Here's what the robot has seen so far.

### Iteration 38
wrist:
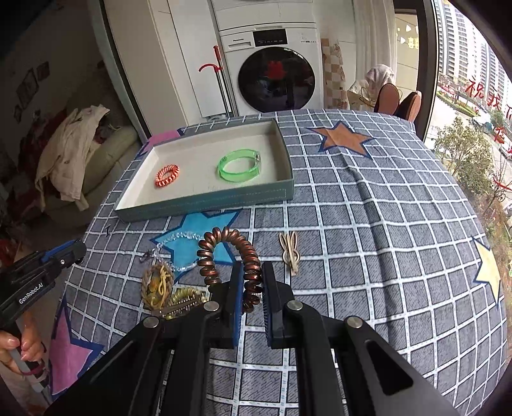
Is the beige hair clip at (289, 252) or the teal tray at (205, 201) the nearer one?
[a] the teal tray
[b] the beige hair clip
[b]

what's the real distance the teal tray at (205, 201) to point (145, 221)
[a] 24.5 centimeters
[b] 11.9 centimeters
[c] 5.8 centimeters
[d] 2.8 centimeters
[b]

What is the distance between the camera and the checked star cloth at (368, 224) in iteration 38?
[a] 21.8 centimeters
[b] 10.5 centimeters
[a]

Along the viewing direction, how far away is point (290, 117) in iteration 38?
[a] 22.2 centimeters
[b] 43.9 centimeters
[b]


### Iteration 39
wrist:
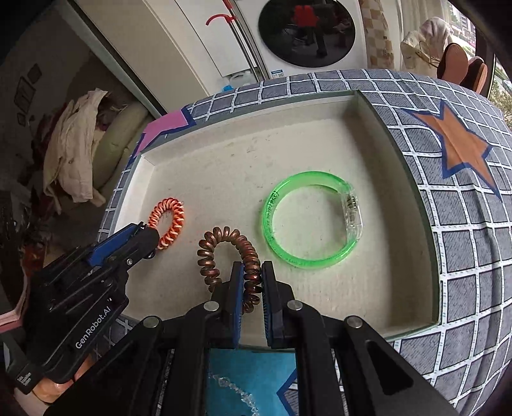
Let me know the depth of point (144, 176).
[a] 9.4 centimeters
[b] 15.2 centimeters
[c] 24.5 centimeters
[c]

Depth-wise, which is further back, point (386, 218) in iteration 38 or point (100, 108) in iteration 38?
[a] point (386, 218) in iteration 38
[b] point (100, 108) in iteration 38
[b]

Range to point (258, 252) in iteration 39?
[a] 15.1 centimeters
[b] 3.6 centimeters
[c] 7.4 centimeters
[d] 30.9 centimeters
[a]

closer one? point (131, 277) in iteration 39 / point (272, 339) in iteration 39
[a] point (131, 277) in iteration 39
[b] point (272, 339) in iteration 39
[b]

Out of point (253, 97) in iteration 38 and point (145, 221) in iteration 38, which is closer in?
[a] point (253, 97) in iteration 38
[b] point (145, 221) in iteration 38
[b]

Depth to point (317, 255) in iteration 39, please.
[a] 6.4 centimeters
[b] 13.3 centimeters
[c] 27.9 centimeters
[b]

